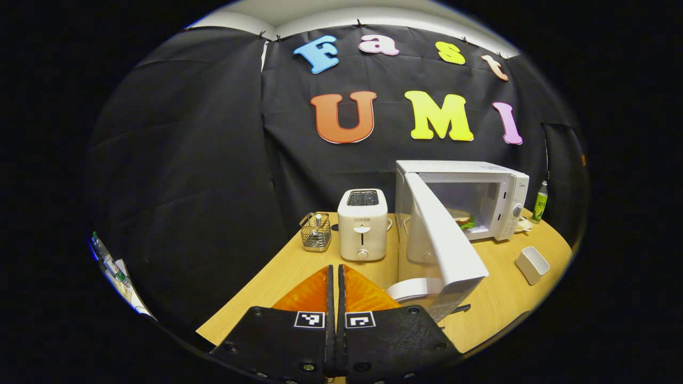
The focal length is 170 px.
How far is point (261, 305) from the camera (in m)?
0.252
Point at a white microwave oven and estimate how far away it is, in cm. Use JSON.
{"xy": [480, 198], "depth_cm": 41.8}
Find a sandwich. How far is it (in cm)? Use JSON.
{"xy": [462, 218], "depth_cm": 39.0}
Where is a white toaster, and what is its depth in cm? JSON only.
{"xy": [363, 223], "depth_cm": 35.7}
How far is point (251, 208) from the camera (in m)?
0.673
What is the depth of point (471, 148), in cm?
63.8
